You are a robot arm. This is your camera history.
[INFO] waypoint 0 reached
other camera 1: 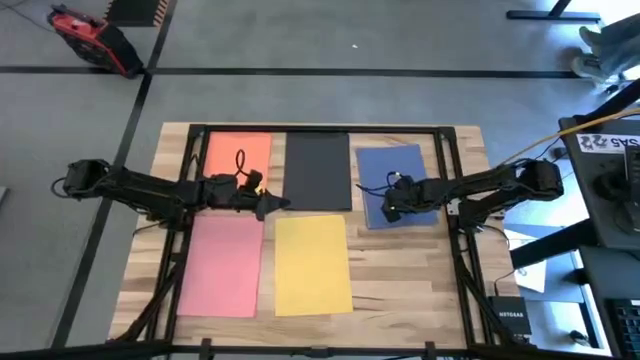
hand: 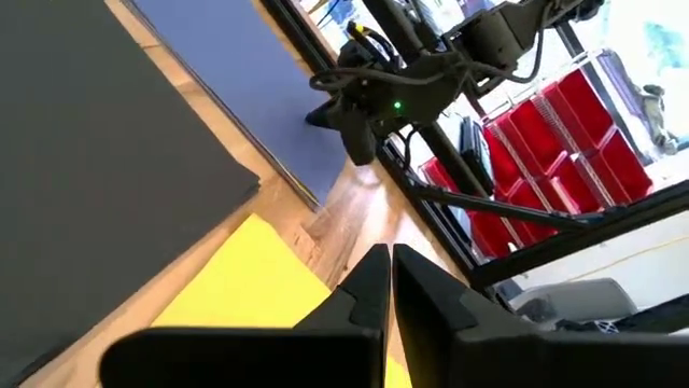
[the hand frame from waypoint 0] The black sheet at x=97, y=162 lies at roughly 9 inches from the camera.
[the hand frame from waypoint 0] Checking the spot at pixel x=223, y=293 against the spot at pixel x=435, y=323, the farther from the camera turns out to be the spot at pixel x=223, y=293.
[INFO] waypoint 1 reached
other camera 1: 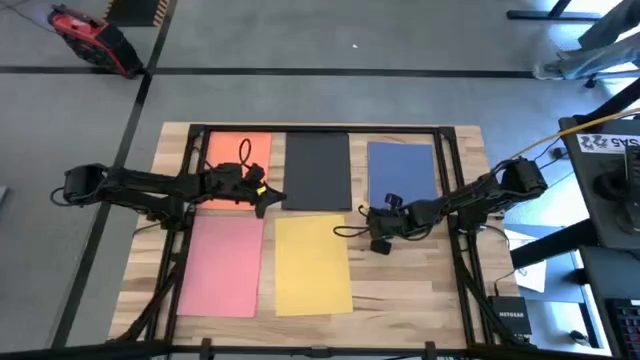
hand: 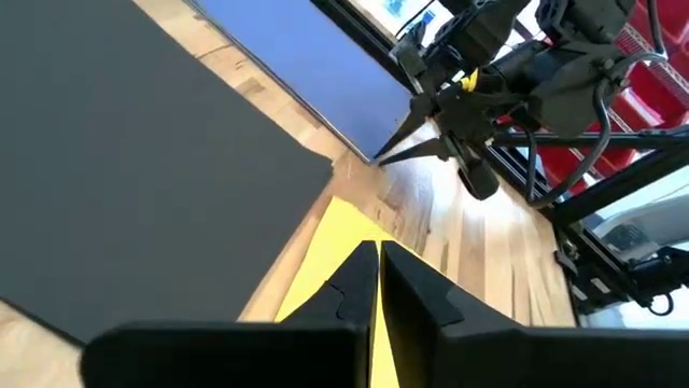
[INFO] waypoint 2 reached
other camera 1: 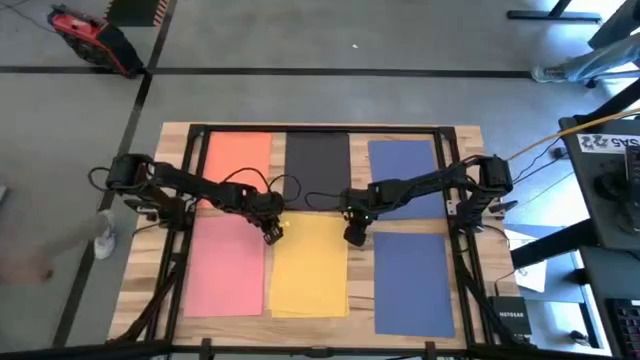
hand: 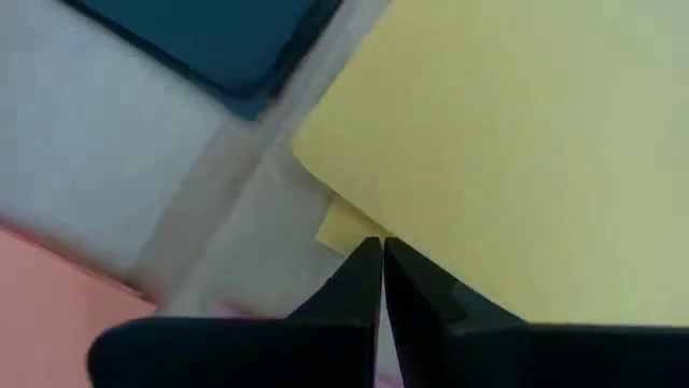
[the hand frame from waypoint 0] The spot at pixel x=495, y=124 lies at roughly 99 inches from the camera.
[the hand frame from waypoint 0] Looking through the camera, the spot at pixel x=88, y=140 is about 9 inches away.
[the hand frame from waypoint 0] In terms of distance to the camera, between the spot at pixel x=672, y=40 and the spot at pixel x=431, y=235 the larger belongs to the spot at pixel x=672, y=40.
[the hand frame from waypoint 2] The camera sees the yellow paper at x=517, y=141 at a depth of 5 inches.
